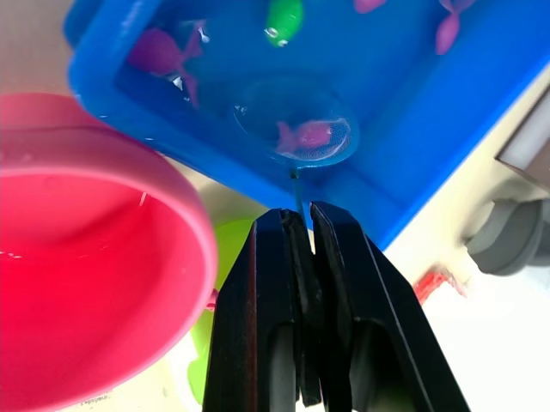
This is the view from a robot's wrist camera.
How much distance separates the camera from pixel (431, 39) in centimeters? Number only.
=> 21.9
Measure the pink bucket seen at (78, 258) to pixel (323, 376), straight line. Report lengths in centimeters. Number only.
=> 16.1
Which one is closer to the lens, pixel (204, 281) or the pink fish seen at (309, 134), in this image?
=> pixel (204, 281)
